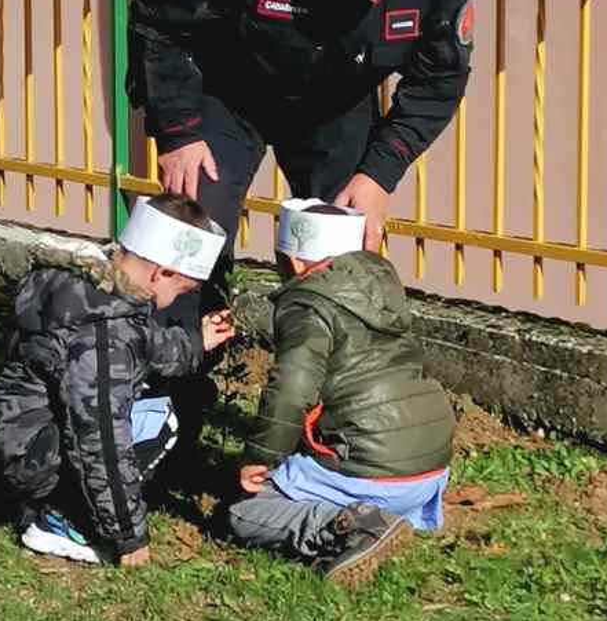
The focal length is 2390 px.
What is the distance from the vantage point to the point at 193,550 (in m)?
6.03

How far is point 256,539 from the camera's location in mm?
5930

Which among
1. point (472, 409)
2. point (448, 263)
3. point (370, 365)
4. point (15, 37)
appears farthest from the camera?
point (15, 37)

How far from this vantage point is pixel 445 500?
649cm

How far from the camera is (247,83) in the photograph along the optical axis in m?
6.25

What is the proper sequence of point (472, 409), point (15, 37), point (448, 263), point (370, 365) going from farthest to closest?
point (15, 37), point (448, 263), point (472, 409), point (370, 365)

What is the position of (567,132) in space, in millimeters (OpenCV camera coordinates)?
(952, -640, 8640)

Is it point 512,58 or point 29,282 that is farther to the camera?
point 512,58

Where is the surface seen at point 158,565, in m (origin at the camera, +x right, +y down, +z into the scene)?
(-0.36, 0.63, 5.91)

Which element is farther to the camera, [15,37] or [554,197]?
[15,37]

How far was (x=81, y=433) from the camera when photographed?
573 cm

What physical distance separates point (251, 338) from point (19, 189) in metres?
2.88

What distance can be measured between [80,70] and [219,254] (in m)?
4.76

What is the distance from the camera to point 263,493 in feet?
19.4

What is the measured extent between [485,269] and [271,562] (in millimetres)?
2911

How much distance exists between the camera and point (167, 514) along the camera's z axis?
6272mm

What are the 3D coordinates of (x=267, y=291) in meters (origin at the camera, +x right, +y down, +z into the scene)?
(-0.12, -0.06, 7.85)

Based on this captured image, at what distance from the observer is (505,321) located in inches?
285

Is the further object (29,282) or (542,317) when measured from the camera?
(542,317)

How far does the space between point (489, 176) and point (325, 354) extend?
3.26 m

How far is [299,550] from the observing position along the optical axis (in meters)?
5.83

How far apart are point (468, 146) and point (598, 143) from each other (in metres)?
0.55

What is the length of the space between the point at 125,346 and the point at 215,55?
912 millimetres
